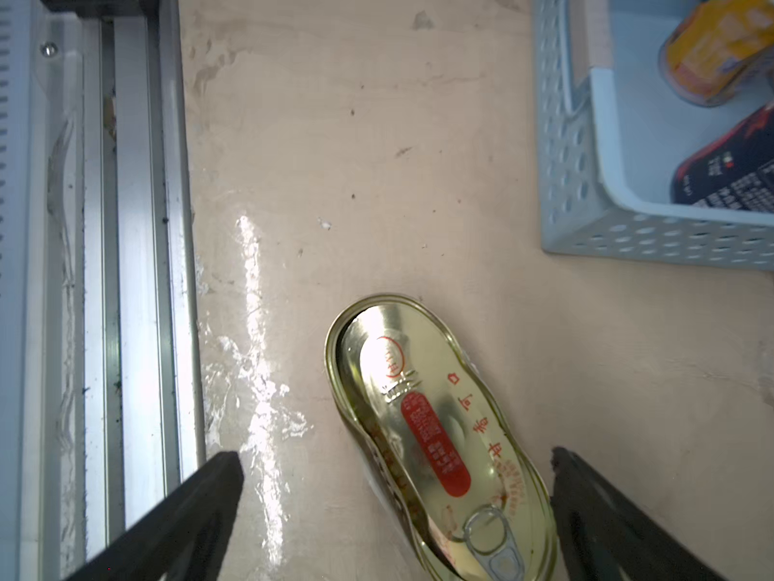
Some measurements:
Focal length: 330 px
The left/right gap between the gripper fingers and the light blue basket at pixel column 654, row 134 measures 19 cm to the right.
Laterally, the orange-yellow can at pixel column 735, row 37 lies away from the gripper tips by 22 cm to the right.
Looking through the wrist camera, the vertical separation between the gripper's forward line and the orange-yellow can at pixel column 735, row 37 is 13 cm up.
